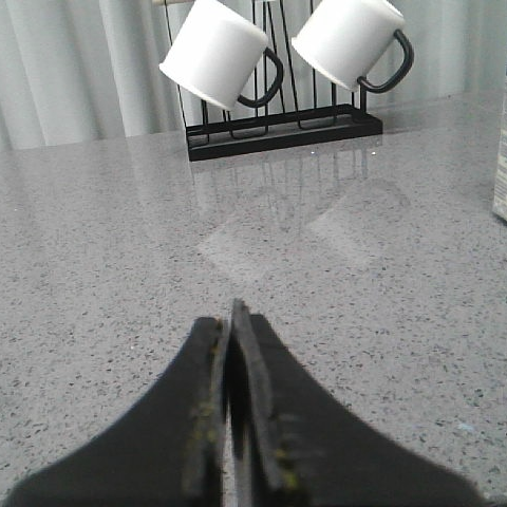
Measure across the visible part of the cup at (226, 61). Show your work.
Physical size ≈ 8.8 cm
Edge pixels: (203, 100), (251, 22)
Apparent size = √((251 - 203)² + (100 - 22)²) = 92 px
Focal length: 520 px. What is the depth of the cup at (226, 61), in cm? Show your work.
Distance from the camera = focal length · physical size / apparent size = 520 · 8.8 / 92 = 49.7 cm
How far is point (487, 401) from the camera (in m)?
0.210
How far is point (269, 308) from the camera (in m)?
0.293
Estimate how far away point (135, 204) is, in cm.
48.7
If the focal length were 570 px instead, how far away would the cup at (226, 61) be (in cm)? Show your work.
Distance from the camera = focal length · physical size / apparent size = 570 · 8.8 / 92 = 54.5 cm
